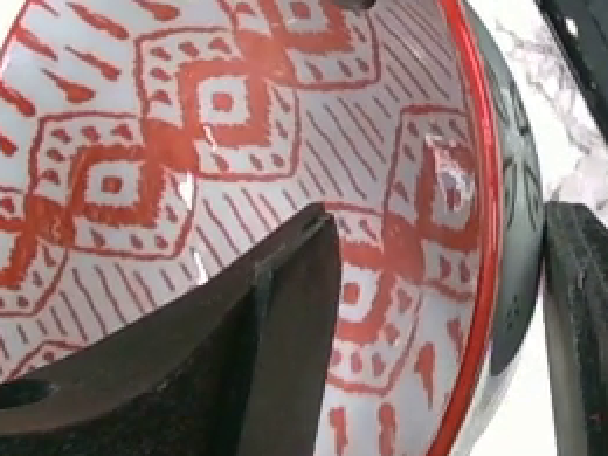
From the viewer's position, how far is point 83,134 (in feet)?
0.602

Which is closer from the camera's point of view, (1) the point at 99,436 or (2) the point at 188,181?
(1) the point at 99,436

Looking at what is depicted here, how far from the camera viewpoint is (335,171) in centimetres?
17.8

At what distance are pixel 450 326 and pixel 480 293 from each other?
0.144 feet

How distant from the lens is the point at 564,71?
279 mm

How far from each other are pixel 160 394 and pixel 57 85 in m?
0.113

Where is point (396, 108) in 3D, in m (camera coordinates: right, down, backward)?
(0.017, -0.021, -0.163)

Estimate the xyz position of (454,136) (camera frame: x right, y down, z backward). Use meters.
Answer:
(0.026, -0.015, -0.154)

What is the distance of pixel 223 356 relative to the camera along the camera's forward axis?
0.091m

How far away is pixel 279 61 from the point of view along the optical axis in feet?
0.581

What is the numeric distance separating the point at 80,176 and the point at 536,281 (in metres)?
0.093

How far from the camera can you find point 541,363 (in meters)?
0.271

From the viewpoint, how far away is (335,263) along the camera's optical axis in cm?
14.0

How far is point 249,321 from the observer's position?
0.099 meters

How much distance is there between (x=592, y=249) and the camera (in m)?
0.114

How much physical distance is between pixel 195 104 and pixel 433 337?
0.067m

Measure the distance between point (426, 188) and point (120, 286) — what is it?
0.213ft

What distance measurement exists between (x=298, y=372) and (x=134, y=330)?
0.080ft

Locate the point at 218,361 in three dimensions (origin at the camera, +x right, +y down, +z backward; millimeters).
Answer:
(-7, 12, -90)

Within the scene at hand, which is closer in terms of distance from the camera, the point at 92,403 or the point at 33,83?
the point at 92,403
